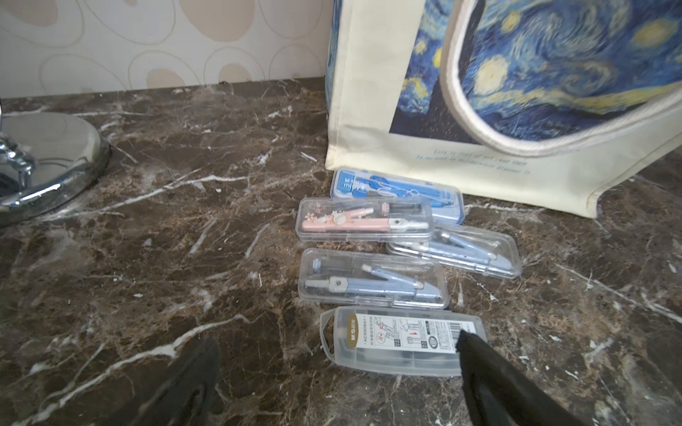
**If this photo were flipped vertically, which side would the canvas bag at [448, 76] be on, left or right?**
right

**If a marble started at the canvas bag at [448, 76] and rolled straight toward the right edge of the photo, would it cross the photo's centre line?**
no

